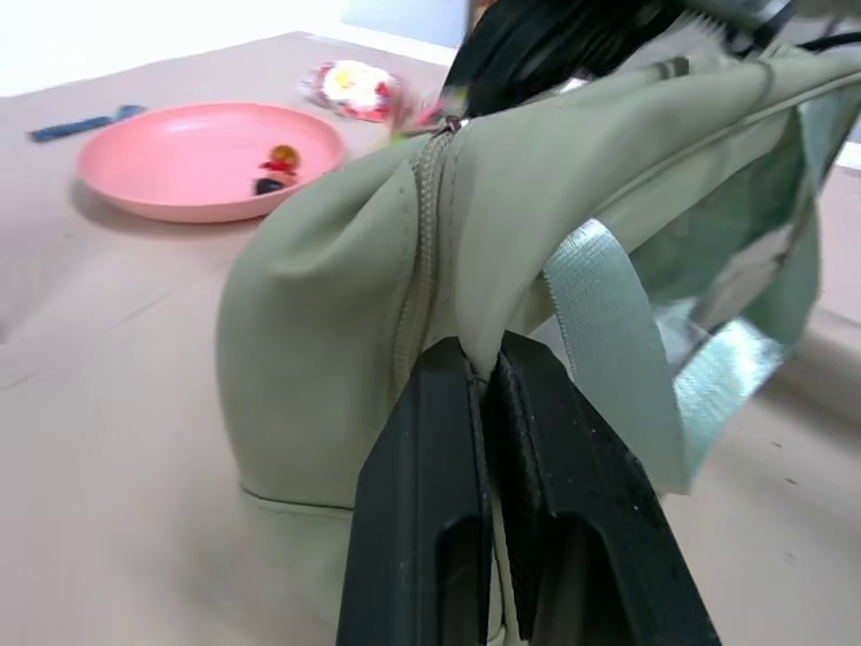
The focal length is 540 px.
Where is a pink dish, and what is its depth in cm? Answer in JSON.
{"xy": [129, 160], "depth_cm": 42.7}
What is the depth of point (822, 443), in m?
0.26
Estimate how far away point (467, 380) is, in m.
0.08
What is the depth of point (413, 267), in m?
0.11
